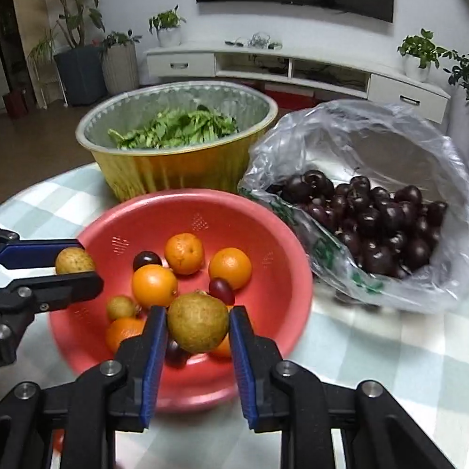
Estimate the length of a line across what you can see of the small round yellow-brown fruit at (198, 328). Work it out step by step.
Actual size ≈ 2.5 cm
Edges: (194, 292), (202, 351)
Apparent size = √((202 − 194)² + (351 − 292)²) = 60 px
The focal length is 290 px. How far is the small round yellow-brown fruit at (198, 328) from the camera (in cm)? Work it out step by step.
Depth = focal length × actual size ÷ apparent size = 290 × 2.5 ÷ 60 = 12.1 cm
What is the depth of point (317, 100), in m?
1.516
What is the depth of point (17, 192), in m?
1.328
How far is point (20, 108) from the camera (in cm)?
226.7
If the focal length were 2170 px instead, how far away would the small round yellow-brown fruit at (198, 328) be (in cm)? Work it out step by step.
Depth = focal length × actual size ÷ apparent size = 2170 × 2.5 ÷ 60 = 90.4 cm
